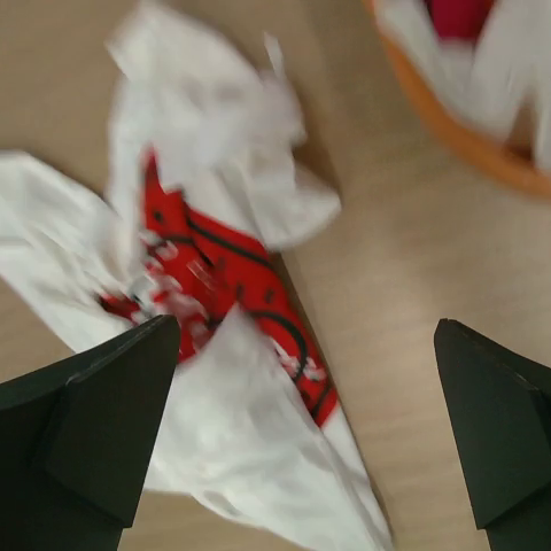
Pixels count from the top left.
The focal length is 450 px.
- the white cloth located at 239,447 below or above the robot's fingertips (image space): below
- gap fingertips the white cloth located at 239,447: 23cm
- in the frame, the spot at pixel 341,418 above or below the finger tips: below
